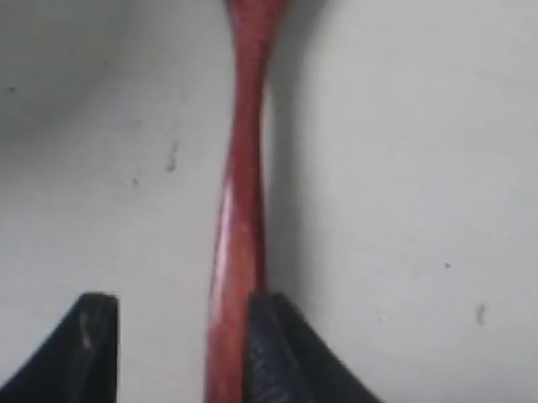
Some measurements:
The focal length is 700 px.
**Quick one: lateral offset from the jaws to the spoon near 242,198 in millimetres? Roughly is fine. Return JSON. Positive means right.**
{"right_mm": 14}

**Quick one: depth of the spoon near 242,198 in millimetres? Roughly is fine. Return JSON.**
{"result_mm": 167}

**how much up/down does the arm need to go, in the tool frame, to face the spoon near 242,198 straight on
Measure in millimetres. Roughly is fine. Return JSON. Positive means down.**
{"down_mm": -4}

